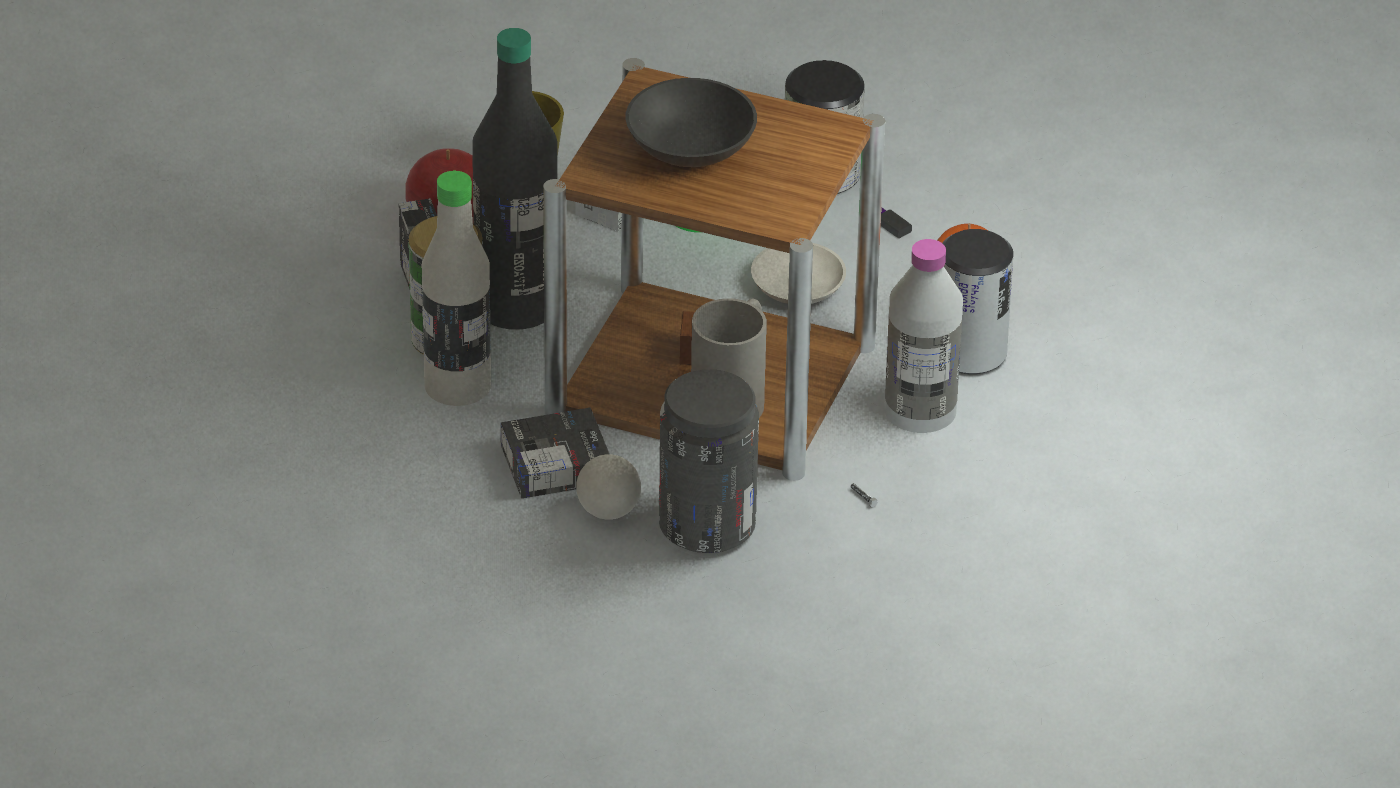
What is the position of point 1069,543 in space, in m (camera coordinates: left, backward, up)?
(-0.322, -4.763, -0.130)

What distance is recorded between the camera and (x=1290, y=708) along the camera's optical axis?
15.110 feet

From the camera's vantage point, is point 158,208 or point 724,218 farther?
point 158,208

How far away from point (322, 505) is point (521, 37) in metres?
0.448

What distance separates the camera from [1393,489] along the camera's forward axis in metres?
4.825

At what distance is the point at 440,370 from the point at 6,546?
1.386ft

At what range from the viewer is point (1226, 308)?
5018 mm

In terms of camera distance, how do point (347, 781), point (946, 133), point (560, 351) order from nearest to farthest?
point (347, 781) < point (560, 351) < point (946, 133)

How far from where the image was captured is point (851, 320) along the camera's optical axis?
196.72 inches

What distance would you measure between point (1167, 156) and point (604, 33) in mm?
570

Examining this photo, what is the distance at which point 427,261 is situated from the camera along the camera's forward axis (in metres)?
4.815

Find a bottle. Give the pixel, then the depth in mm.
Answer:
(456, 301), 4818 mm

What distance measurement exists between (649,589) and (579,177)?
362mm

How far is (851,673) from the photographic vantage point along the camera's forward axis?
4631 mm

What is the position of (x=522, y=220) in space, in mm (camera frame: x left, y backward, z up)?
(159, -4899, 156)

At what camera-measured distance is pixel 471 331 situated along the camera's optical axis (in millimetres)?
4844

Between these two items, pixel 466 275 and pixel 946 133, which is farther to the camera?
pixel 946 133

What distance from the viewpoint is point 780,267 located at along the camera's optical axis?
504.6cm
